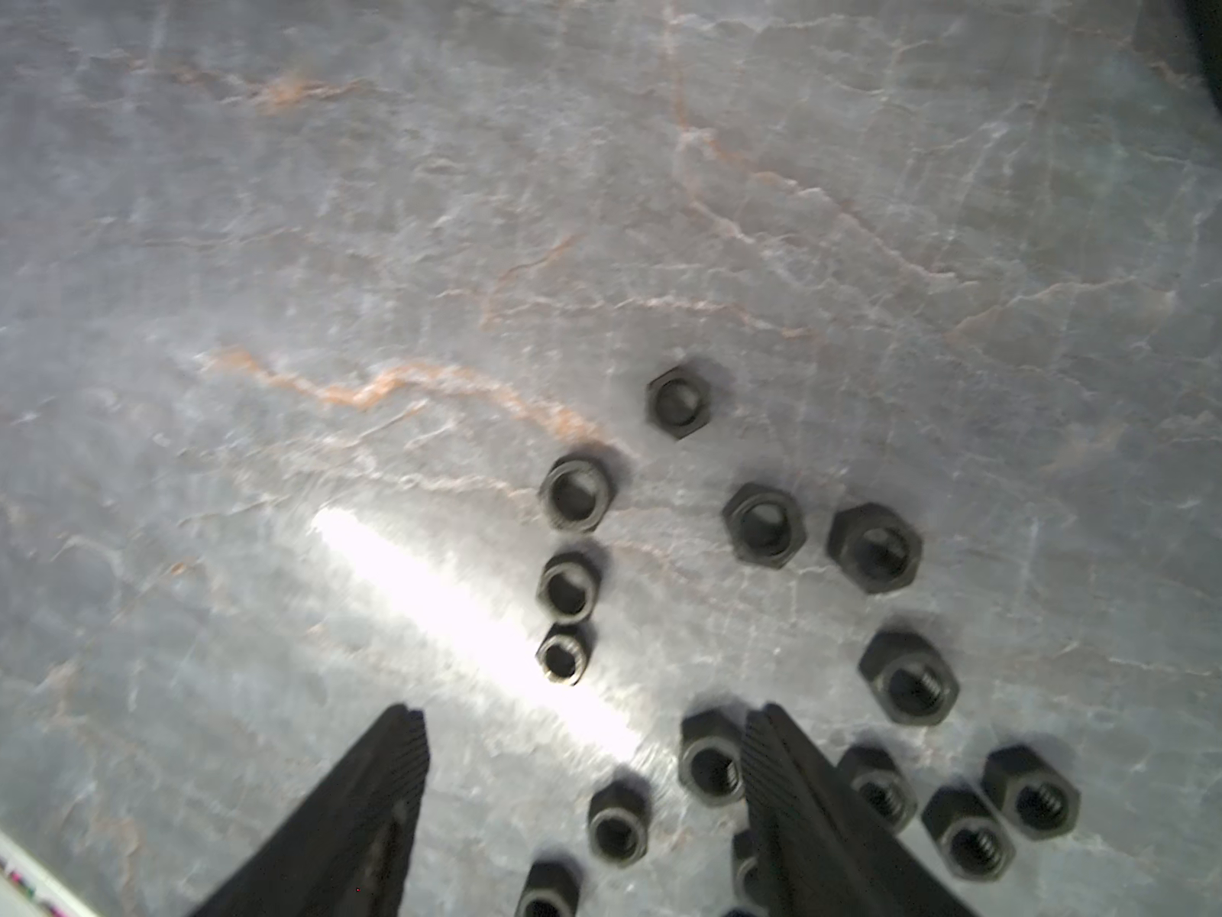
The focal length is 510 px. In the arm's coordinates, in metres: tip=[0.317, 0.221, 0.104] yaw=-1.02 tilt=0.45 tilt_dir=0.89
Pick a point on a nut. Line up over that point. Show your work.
Nut: pixel (872, 539)
Spot straight below the gripper: (619, 588)
Gap right in the picture ≈ 0.081 m
Gap up in the picture ≈ 0.022 m
Picture right, in the arm's axes = (cos(yaw), sin(yaw)) = (cos(-1.02), sin(-1.02)) = (0.523, -0.852)
Picture up, in the arm's axes = (-sin(yaw), cos(yaw)) = (0.852, 0.523)
Move = gap right × picture right + gap up × picture up = 0.081 × (0.523, -0.852) + 0.022 × (0.852, 0.523) = (0.061, -0.058) m
Goal = tip + move = (0.317, 0.221) + (0.061, -0.058) = (0.378, 0.163) m
Distance to move = √(0.061² + (-0.058)²) = 0.084 m
Lined up already (within 0.02 m)? 0.084 ≥ 0.02, so no
